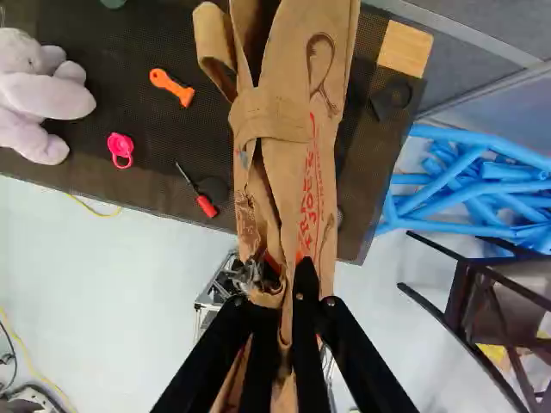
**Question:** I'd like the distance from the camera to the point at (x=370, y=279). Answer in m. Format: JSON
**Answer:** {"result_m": 1.32}

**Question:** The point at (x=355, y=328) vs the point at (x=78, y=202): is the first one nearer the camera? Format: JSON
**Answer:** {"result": true}

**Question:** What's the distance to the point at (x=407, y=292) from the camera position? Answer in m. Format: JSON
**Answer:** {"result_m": 1.25}

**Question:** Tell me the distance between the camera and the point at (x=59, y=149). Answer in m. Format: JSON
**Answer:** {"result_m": 0.50}

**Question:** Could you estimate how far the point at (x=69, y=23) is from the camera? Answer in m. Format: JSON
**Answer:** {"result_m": 0.46}

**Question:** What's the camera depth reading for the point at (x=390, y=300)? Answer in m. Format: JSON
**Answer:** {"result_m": 1.36}

